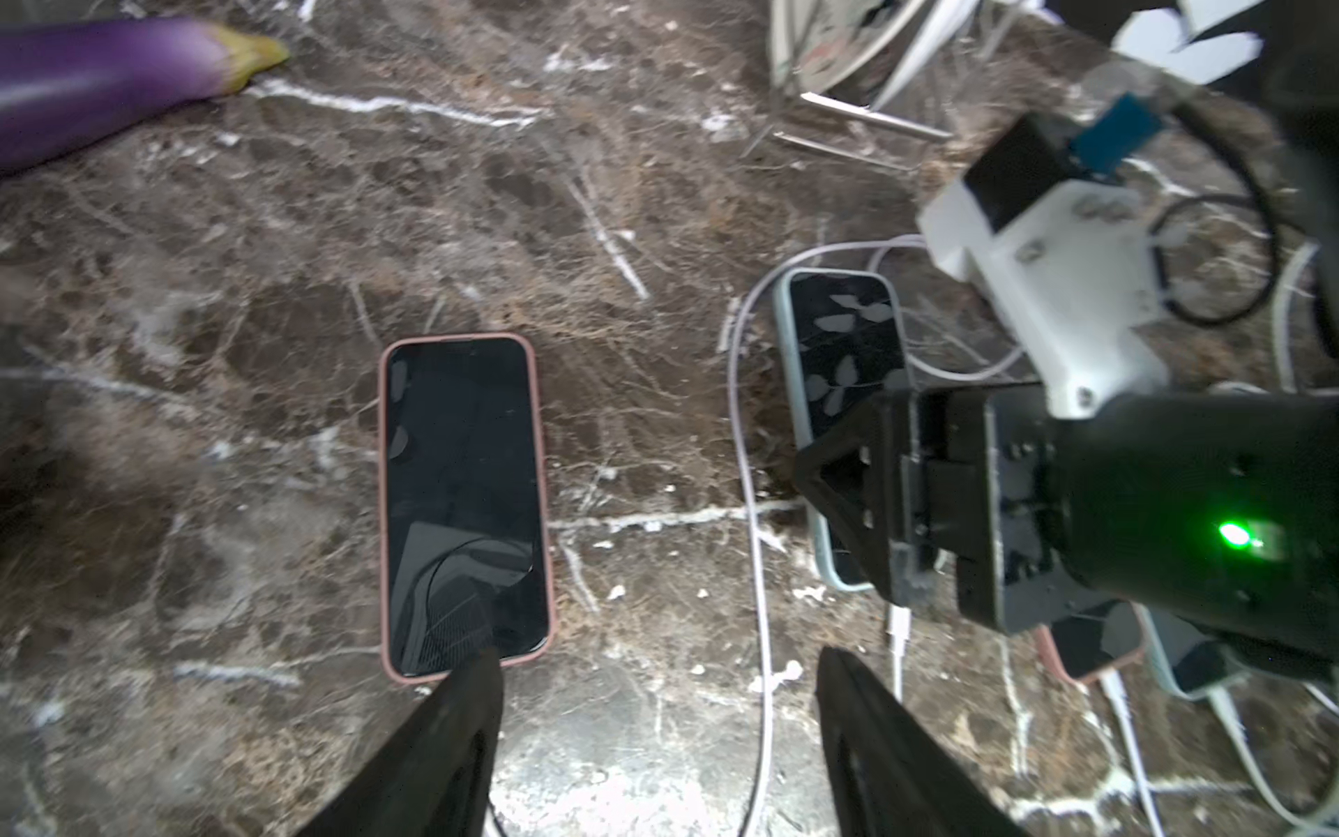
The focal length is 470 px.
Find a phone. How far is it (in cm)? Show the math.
Pixel: (467, 573)
Edge pixels: (381, 512), (544, 501)
Size in pixels = √((544 - 381)² + (512 - 501)²) = 163 px
Real size ≈ 7.3 cm
Depth = focal length · real size / size in pixels = 470 · 7.3 / 163 = 21.0 cm
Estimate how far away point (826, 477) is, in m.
0.191
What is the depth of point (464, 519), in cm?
22.0
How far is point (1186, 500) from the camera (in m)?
0.102
